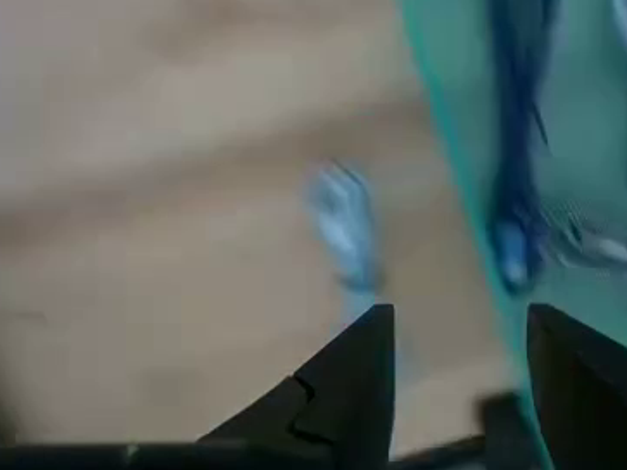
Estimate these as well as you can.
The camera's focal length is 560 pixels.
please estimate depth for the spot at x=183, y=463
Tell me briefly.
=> From where the picture was taken, the spot at x=183, y=463 is about 37 millimetres away.
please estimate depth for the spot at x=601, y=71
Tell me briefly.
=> From where the picture was taken, the spot at x=601, y=71 is about 241 millimetres away.
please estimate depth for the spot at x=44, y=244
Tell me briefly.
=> From where the picture was taken, the spot at x=44, y=244 is about 277 millimetres away.
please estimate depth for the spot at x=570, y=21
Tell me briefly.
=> From where the picture was taken, the spot at x=570, y=21 is about 235 millimetres away.
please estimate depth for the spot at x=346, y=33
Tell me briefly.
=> From where the picture was taken, the spot at x=346, y=33 is about 243 millimetres away.
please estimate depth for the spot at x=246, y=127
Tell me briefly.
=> From where the picture was taken, the spot at x=246, y=127 is about 257 millimetres away.
